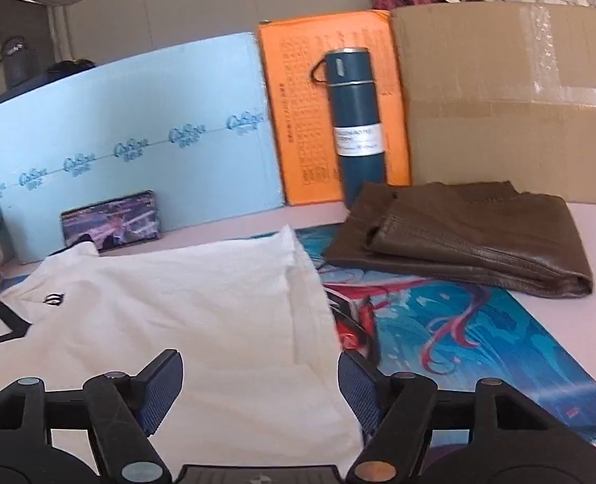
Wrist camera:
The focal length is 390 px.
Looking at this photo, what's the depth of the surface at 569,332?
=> about 0.231 metres
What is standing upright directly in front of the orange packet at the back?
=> A dark teal flask
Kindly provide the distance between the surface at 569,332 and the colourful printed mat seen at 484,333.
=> about 0.069 metres
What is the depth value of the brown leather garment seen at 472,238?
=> about 0.306 metres
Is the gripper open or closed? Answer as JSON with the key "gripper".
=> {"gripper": "open"}
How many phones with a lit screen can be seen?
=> One phone
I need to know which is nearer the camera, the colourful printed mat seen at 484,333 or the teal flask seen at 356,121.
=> the colourful printed mat
